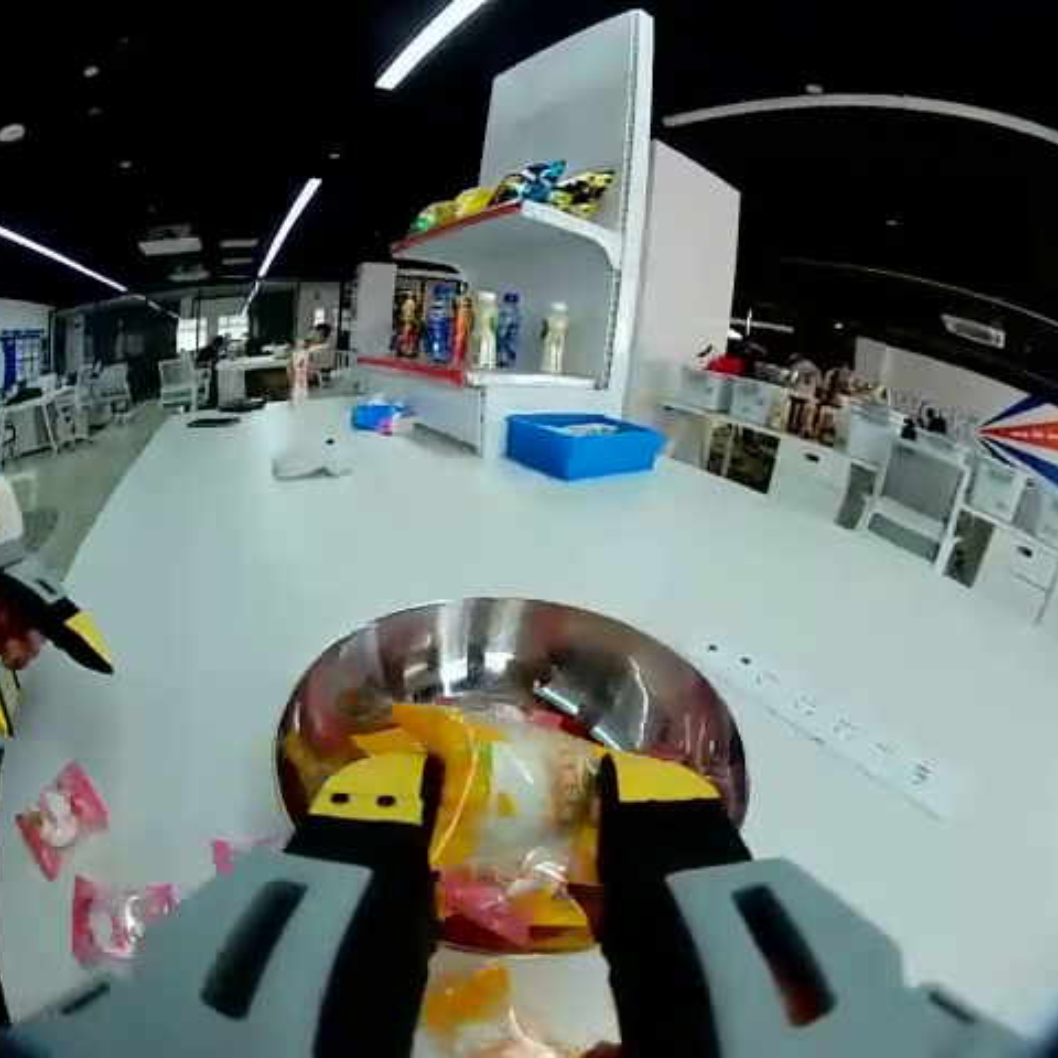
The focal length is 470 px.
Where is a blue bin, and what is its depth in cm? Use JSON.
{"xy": [580, 446], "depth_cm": 81.1}
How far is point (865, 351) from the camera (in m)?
5.021
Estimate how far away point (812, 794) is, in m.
0.228
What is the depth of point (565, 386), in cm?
98.8
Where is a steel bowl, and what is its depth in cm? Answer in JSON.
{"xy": [675, 706], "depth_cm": 21.2}
